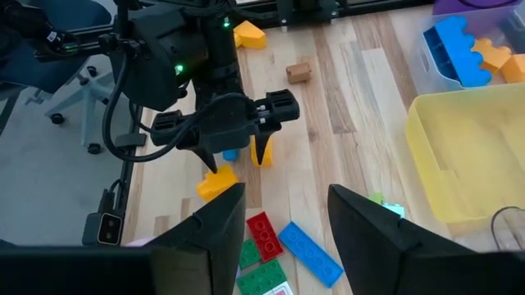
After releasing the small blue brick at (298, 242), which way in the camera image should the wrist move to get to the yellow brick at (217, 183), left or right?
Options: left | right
left
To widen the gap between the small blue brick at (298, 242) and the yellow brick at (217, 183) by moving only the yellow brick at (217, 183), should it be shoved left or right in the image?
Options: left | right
left
